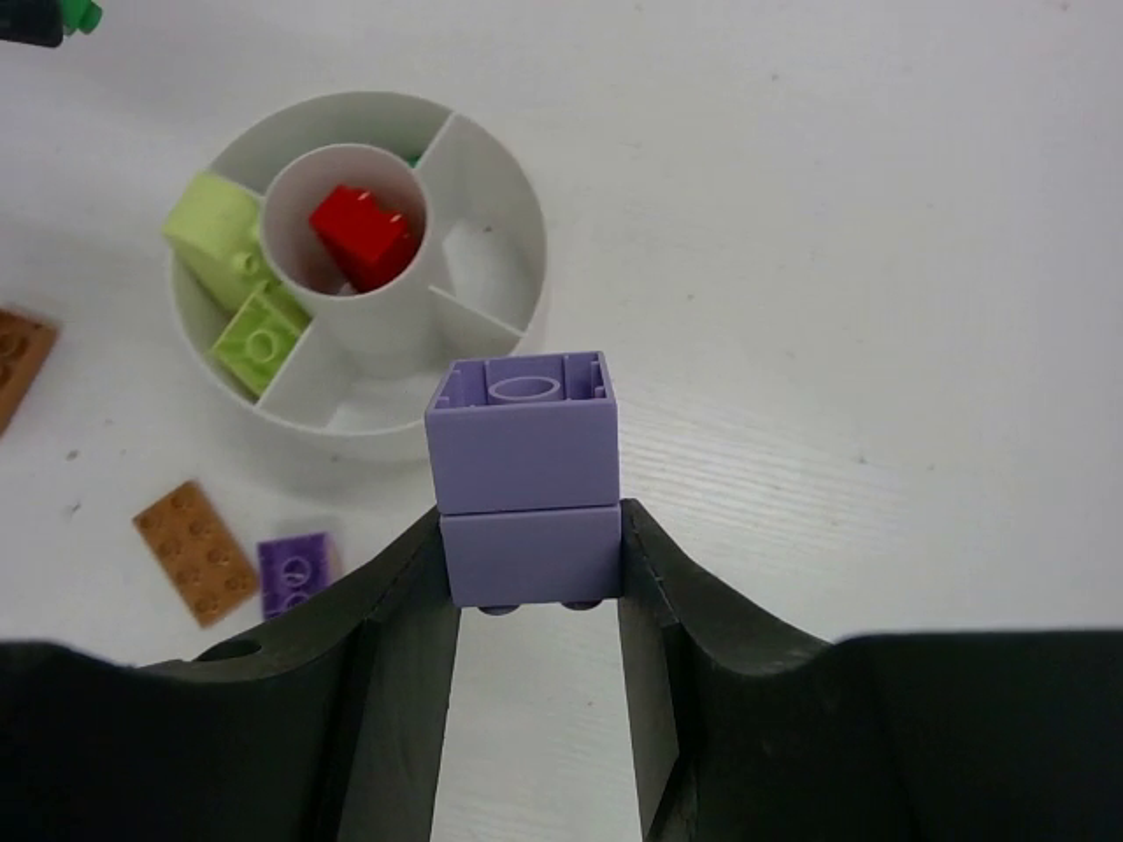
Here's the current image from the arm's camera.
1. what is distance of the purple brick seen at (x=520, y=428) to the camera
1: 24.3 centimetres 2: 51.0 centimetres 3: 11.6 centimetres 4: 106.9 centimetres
3
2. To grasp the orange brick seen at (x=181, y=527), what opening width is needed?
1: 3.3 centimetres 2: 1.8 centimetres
1
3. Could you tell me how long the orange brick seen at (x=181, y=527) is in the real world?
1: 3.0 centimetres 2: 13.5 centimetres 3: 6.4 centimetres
3
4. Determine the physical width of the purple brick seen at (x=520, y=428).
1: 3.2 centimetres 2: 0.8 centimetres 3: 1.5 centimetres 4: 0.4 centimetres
1
